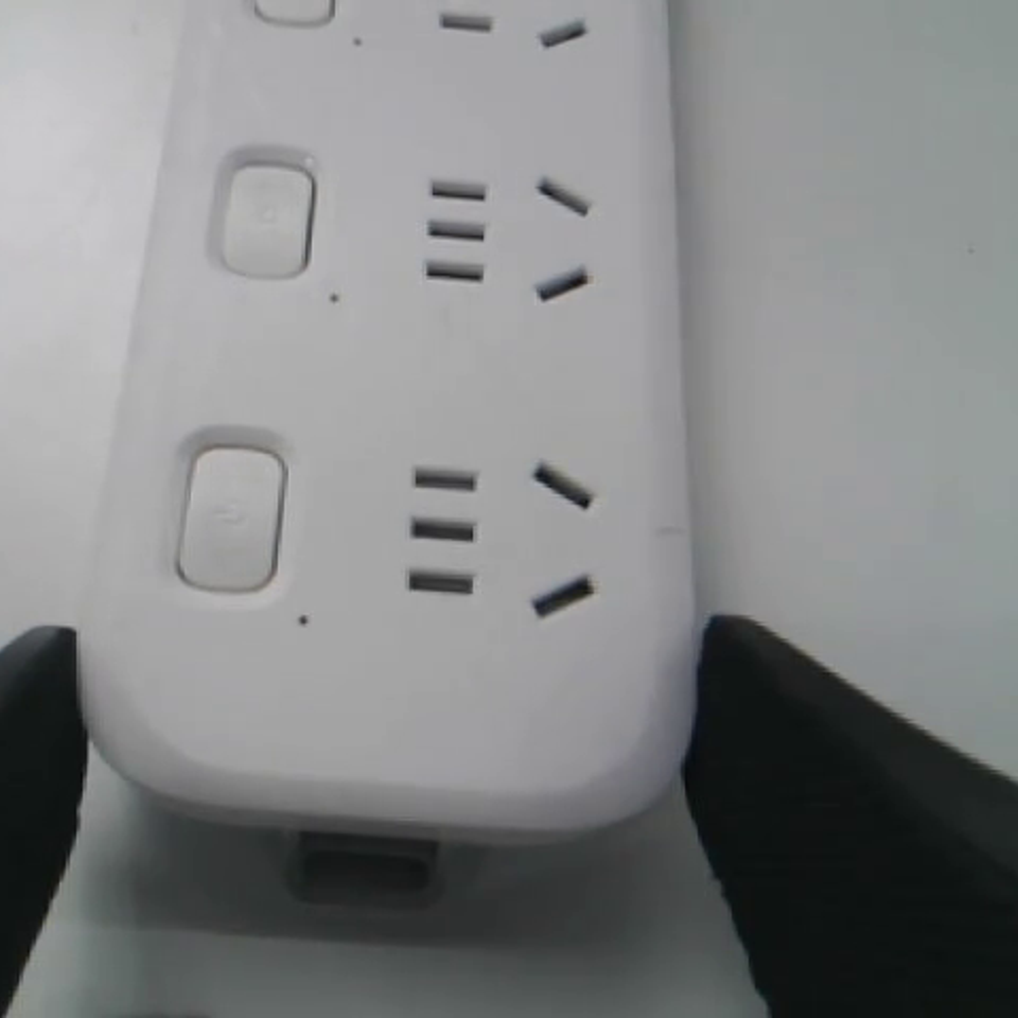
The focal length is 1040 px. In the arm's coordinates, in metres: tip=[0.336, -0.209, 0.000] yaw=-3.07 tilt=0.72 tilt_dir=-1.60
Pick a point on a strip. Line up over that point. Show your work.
Strip: at (406, 425)
Spot straight below the gripper: (392, 740)
Error right in the image: about -0.001 m
Error up in the image: about 0.030 m
Image right, in the arm's axes = (cos(yaw), sin(yaw)) = (cos(-3.07), sin(-3.07)) = (-0.997, -0.072)
Image up, in the arm's axes = (-sin(yaw), cos(yaw)) = (0.072, -0.997)
Move = error right * image right + error up * image up = -0.001 * (-0.997, -0.072) + 0.030 * (0.072, -0.997) = (0.003, -0.030) m
Target = tip + move = (0.336, -0.209) + (0.003, -0.030) = (0.339, -0.239) m
Length of the move = sqrt(0.003^2 + (-0.030)^2) = 0.030 m
Lined up before moving (within 0.02 m)? 0.030 >= 0.02, so no
